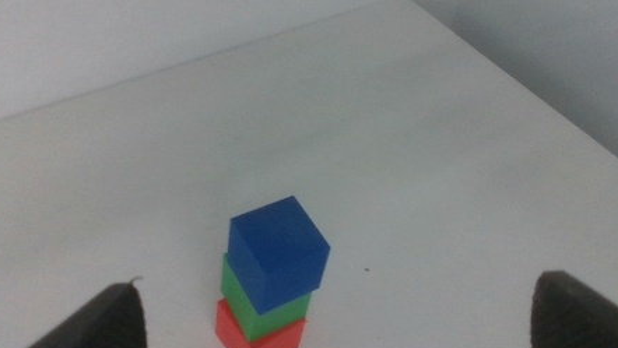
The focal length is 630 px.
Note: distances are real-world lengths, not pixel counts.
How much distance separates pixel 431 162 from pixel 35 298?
0.404 metres

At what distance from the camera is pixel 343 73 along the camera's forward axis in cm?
76.5

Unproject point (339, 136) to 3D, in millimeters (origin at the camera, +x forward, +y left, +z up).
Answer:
(694, -33, 42)

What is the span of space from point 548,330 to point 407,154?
0.582 metres

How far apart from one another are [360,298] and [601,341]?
48.0cm

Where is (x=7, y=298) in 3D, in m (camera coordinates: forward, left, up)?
(0.533, 0.248, -0.103)

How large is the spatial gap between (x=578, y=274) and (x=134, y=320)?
0.574m

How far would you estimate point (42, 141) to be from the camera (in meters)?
0.646

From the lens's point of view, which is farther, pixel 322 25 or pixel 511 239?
pixel 322 25

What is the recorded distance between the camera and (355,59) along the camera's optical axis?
0.783 metres

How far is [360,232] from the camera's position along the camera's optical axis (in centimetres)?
61.1

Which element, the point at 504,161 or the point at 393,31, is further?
the point at 393,31

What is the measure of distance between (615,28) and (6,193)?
2.482 feet

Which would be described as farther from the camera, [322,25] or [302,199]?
[322,25]

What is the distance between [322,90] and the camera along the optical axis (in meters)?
0.740

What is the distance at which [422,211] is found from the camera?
2.085ft

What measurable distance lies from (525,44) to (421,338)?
0.592m

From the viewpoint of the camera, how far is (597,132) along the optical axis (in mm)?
911

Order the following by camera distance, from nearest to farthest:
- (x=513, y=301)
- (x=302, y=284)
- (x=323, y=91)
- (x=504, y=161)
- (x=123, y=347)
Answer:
(x=123, y=347), (x=302, y=284), (x=513, y=301), (x=504, y=161), (x=323, y=91)

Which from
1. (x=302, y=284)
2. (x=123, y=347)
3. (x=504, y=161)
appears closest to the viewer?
(x=123, y=347)

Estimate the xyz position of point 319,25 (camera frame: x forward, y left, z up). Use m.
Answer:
(0.821, -0.014, 0.193)

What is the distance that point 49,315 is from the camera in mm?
526

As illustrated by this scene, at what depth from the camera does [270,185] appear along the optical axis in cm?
63.9
